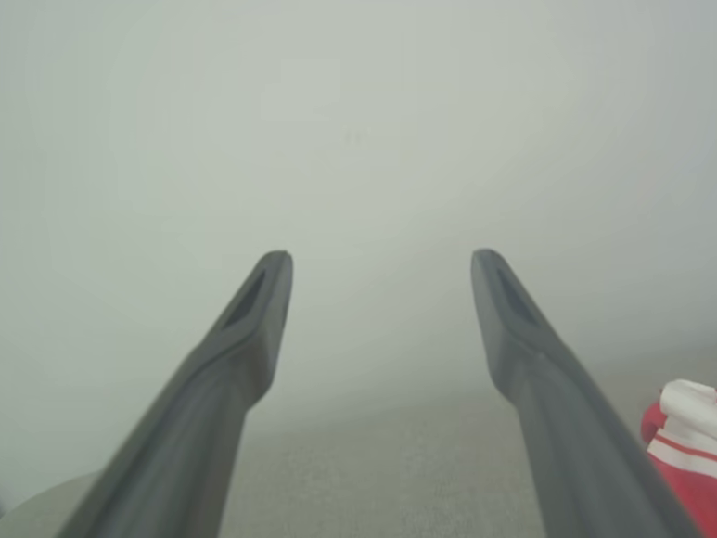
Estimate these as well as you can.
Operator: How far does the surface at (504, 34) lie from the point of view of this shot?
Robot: 0.505 metres, roughly.
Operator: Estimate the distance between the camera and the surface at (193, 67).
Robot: Roughly 0.522 metres from the viewpoint.
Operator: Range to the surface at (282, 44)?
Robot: Approximately 0.513 metres.
